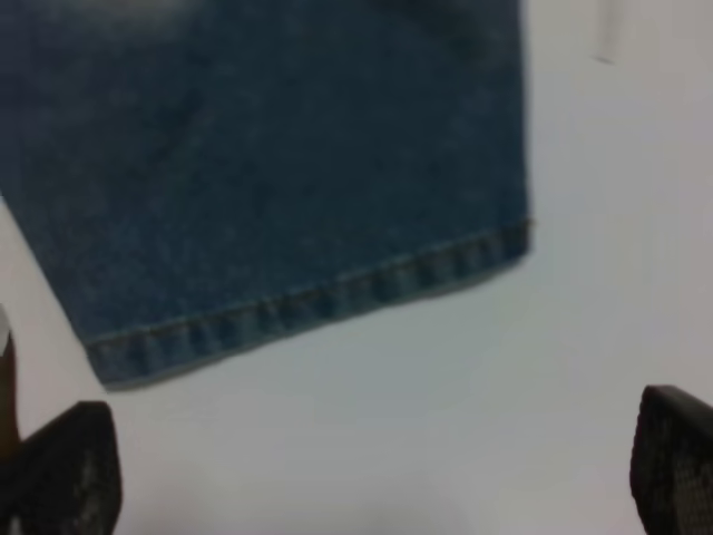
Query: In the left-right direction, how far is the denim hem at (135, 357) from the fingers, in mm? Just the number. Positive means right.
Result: -86
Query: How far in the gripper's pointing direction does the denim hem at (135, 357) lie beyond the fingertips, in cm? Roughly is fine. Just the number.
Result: 12
